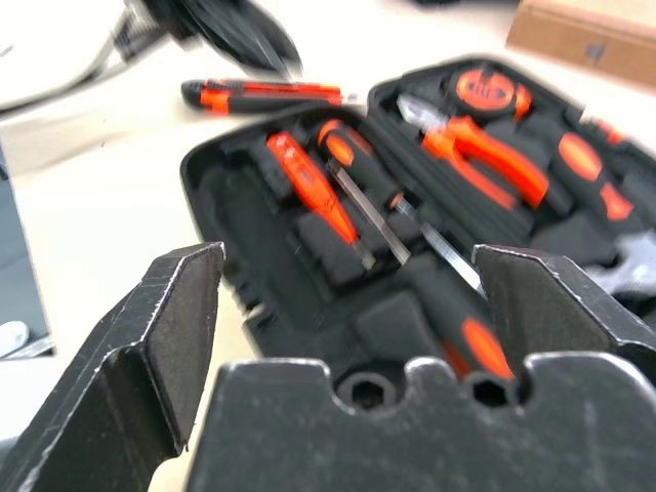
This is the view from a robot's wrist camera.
distance the tester pen at (308, 190) to the screwdriver at (354, 168) (millimeters) = 37
the screwdriver at (354, 168) depth estimate (millimeters) = 276
the tester pen at (308, 190) camera depth (millimeters) = 264
the spot at (444, 165) camera distance (millimeters) = 273
the spot at (542, 169) distance from lens (millimeters) = 275
the spot at (145, 220) observed depth (millimeters) = 274
lens-to-spot at (157, 276) distance (millimeters) = 72
the spot at (386, 211) depth from viewpoint (millimeters) = 257
